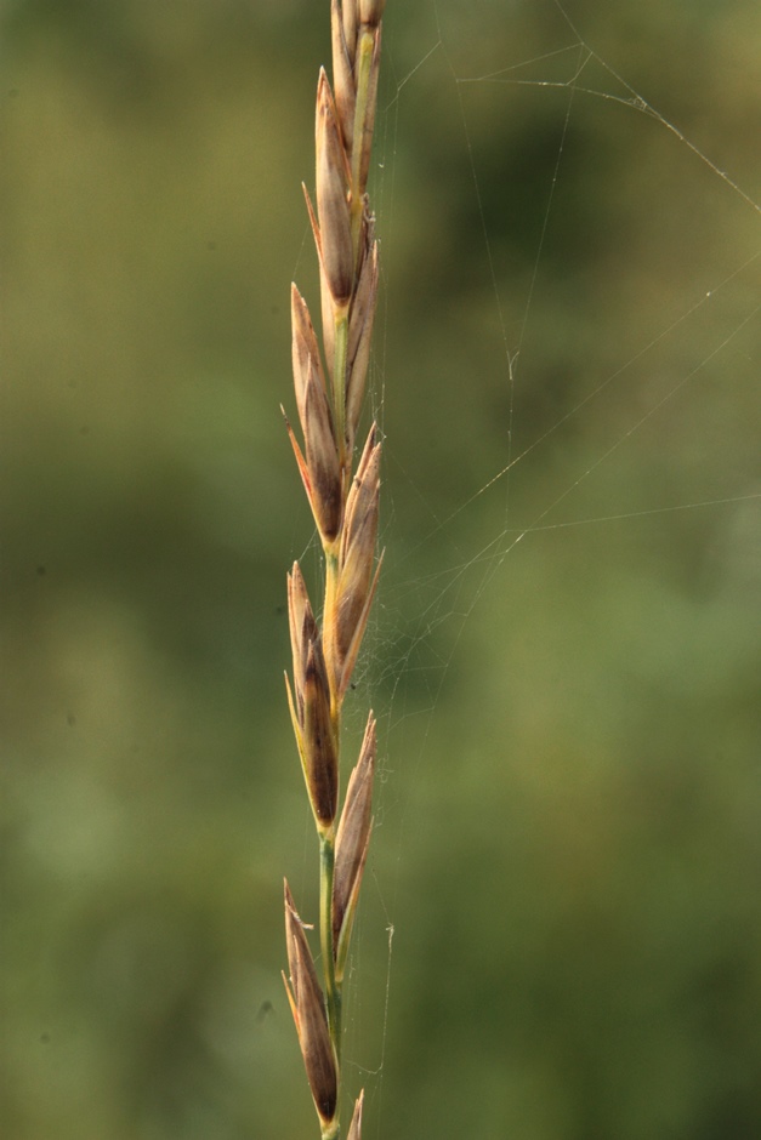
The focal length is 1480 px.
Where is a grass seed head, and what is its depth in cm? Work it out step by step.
Pixel: (310, 1014)
Endpoints: (285, 883), (329, 1121)
Size in the image = √((329 - 285)² + (1121 - 883)²) = 242 px
True size ≈ 1.2 cm
Depth = focal length × true size / size in the image = 1480 × 1.2 / 242 = 7.3 cm
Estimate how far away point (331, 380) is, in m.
0.07
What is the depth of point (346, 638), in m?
0.07
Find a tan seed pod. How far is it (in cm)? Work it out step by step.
Pixel: (352, 847)
Endpoints: (338, 978), (372, 713)
Size in the image = √((372 - 338)² + (978 - 713)²) = 267 px
True size ≈ 1.4 cm
Depth = focal length × true size / size in the image = 1480 × 1.4 / 267 = 7.8 cm
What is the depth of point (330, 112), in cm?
7.1
